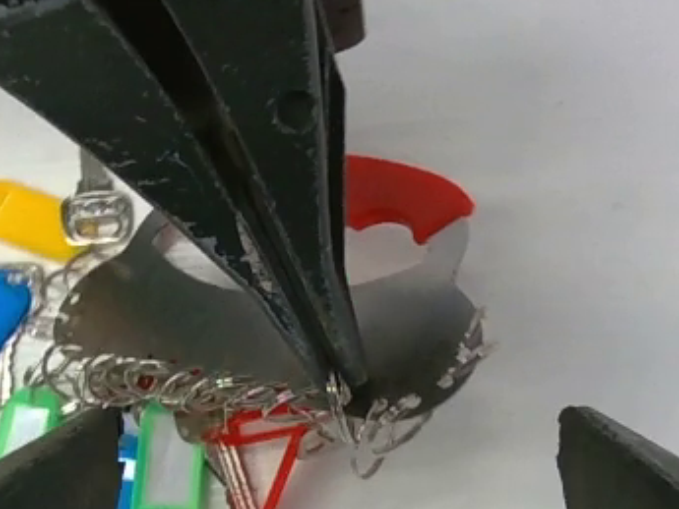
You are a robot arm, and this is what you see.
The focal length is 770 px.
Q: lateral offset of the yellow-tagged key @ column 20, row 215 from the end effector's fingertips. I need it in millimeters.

117 millimeters left.

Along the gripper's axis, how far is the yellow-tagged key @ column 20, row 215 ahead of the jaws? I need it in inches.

5 inches.

